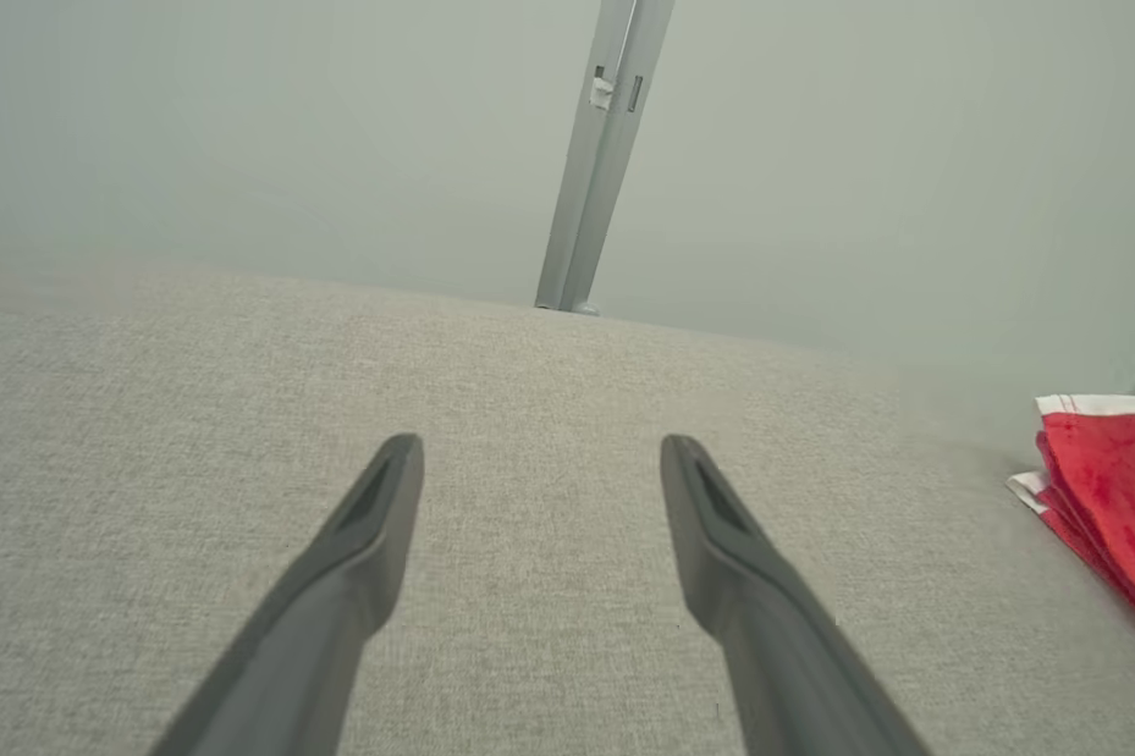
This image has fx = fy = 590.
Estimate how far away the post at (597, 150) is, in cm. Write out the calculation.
True size ≈ 6.9 cm
Opposite edges: (570, 144), (629, 159)
Apparent size = √((629 − 570)² + (159 − 144)²) = 61 px
Depth = focal length × true size ÷ apparent size = 590 × 6.9 ÷ 61 = 66.7 cm
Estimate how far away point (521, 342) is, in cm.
35.7
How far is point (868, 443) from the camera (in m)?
0.331
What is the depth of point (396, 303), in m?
0.381
